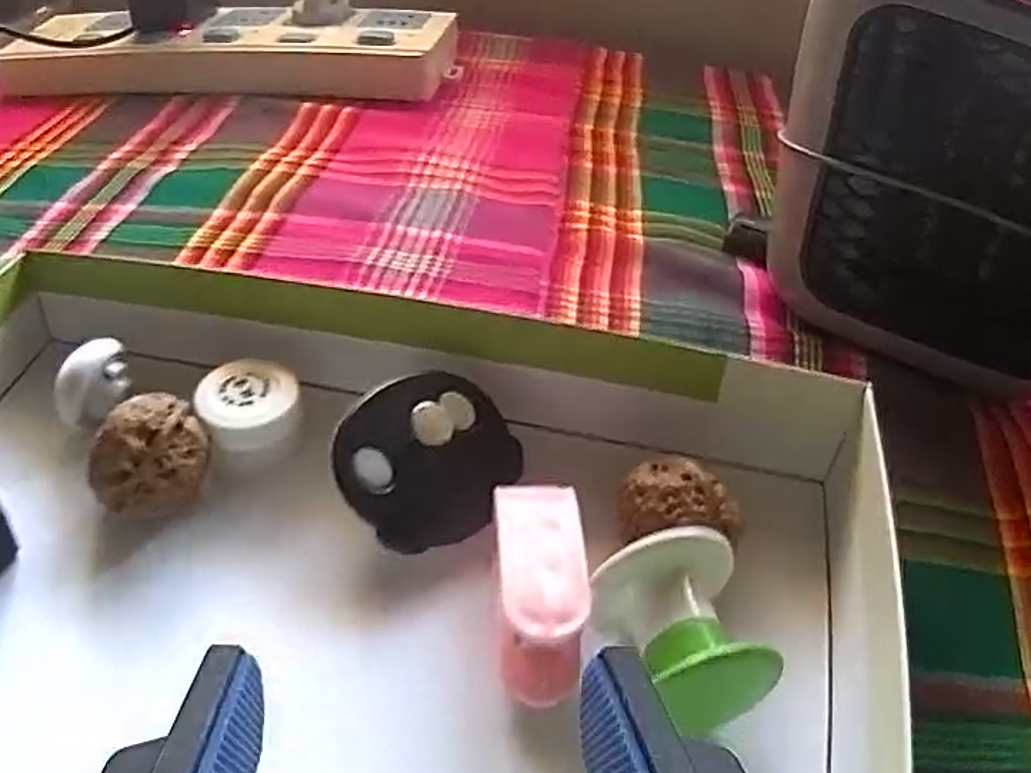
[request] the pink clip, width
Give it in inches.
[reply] 0.7 inches
